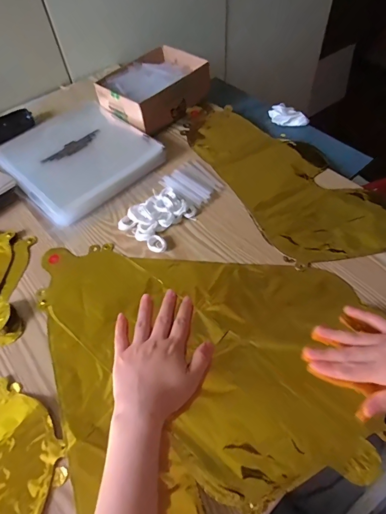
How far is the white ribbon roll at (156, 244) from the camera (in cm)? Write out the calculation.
Edge pixels: (146, 243), (166, 243)
Physical size ≈ 2.8 cm
Size in the image = 166 - 146 = 20 px
Focal length ≈ 340 px
Depth = focal length × physical size / size in the image = 340 × 2.8 / 20 = 47.6 cm
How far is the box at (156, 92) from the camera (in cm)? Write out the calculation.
Edge pixels: (113, 114), (207, 61)
Physical size ≈ 20.6 cm
Size in the image = √((207 - 113)² + (114 - 61)²) = 108 px
Depth = focal length × physical size / size in the image = 340 × 20.6 / 108 = 64.9 cm
